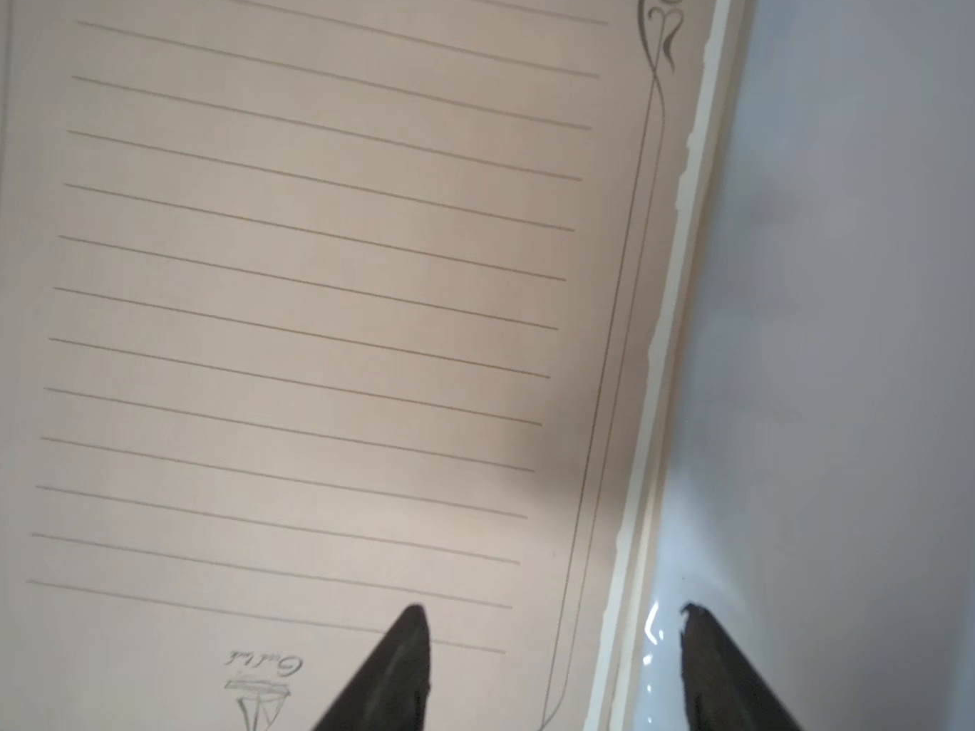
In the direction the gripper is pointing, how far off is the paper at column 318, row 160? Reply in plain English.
To be level with the paper at column 318, row 160, the gripper must still advance 0.063 m.
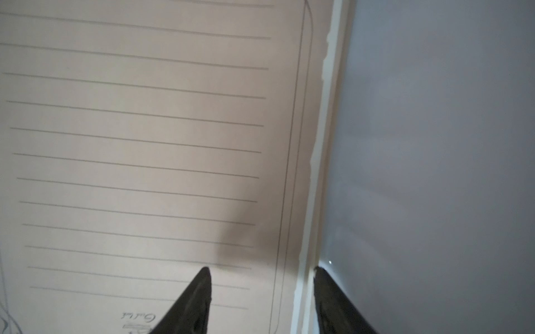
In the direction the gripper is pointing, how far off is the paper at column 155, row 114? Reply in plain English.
To be level with the paper at column 155, row 114, the gripper must still advance 0.027 m.
